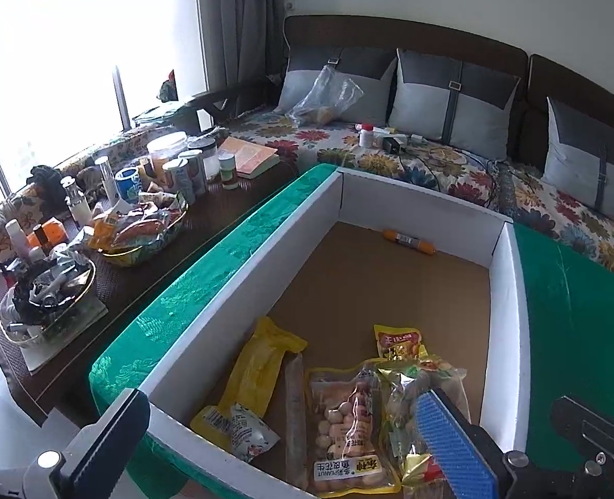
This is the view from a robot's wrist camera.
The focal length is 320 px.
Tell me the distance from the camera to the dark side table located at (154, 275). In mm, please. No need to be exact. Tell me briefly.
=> I'd say 577 mm.
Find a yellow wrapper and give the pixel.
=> (256, 372)
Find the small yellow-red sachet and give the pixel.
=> (397, 342)
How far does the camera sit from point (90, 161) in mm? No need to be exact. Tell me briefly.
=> Maybe 944 mm.
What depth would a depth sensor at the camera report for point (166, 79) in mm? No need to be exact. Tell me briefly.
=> Roughly 1981 mm.
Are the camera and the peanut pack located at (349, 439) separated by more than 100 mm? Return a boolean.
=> true
